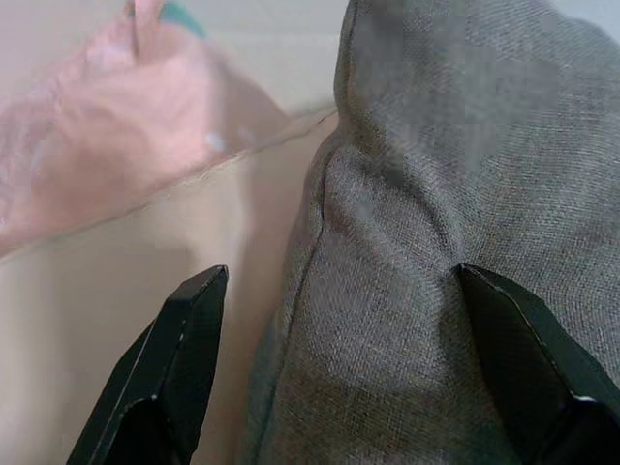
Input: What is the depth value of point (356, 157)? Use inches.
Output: Roughly 4.6 inches
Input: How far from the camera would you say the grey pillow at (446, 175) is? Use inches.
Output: Roughly 4.3 inches
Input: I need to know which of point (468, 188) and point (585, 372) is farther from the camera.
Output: Point (468, 188)
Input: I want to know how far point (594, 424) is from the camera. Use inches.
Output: Roughly 2.6 inches
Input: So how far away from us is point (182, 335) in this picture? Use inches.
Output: Roughly 3.2 inches
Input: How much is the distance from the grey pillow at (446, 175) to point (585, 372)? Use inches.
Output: Roughly 2.3 inches
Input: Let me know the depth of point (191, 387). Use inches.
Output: Roughly 3.3 inches
